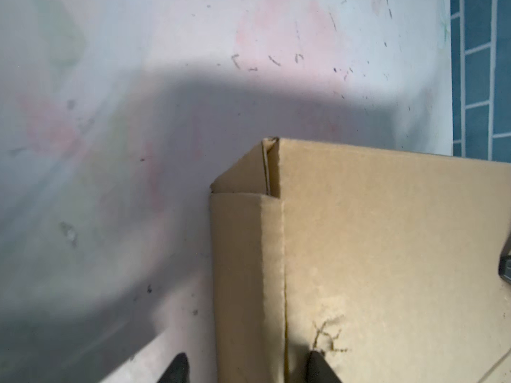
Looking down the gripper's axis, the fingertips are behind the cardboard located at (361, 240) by 3.0 centimetres.
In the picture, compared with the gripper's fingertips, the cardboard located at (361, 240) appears higher.
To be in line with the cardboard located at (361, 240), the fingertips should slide 5.2 centimetres right.
